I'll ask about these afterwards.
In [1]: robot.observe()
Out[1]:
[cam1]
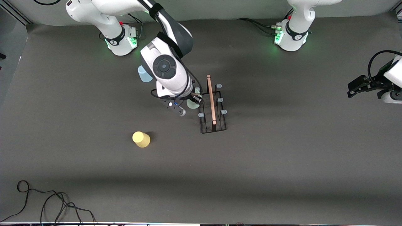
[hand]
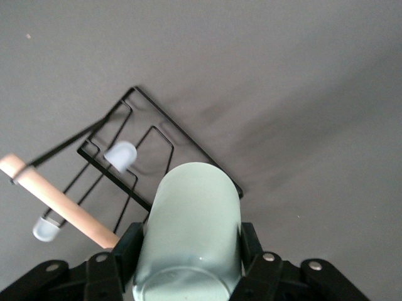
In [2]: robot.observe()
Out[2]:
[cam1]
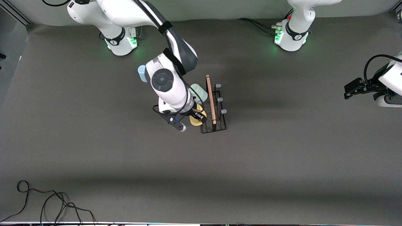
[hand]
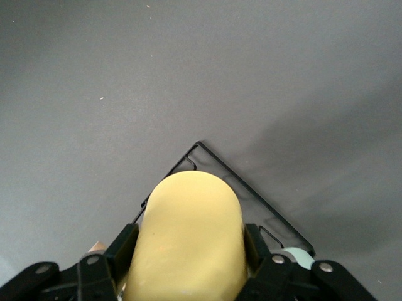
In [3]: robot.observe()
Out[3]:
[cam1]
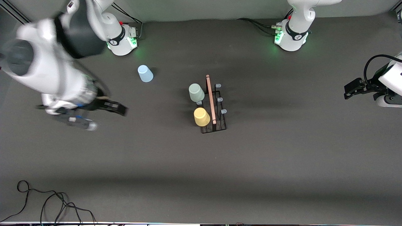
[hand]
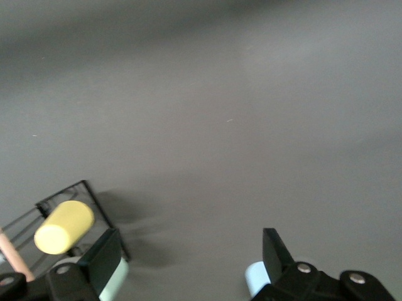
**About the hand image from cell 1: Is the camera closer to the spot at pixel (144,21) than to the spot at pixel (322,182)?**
yep

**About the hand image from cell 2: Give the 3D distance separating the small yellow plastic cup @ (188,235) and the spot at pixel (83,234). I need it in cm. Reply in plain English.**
distance from the small yellow plastic cup @ (188,235) to the spot at pixel (83,234) is roughly 35.3 cm

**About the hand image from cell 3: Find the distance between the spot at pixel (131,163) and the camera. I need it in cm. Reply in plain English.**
Along the camera's viewing axis, the spot at pixel (131,163) is 54.3 cm out.

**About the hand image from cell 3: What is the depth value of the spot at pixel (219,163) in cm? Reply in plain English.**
From the look of it, the spot at pixel (219,163) is 53.8 cm from the camera.

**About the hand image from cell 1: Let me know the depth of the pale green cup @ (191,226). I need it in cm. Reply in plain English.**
The range from the camera to the pale green cup @ (191,226) is 12.9 cm.

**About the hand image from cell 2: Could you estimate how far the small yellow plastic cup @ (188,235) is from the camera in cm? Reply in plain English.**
The distance between the lens and the small yellow plastic cup @ (188,235) is 11.8 cm.

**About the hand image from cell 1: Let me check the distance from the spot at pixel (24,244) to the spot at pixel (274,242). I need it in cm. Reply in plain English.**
The 3D distance between the spot at pixel (24,244) and the spot at pixel (274,242) comes to 43.5 cm.

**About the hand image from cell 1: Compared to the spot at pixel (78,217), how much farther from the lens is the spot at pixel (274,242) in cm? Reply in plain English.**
The depth of the spot at pixel (274,242) minus the depth of the spot at pixel (78,217) comes out to 22.4 cm.

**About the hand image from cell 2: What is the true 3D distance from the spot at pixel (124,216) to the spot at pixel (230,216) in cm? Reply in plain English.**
The real-world distance between the spot at pixel (124,216) and the spot at pixel (230,216) is approximately 28.2 cm.

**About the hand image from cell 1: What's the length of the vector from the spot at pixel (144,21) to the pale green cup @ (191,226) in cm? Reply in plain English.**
The segment joining the spot at pixel (144,21) and the pale green cup @ (191,226) has a length of 27.3 cm.

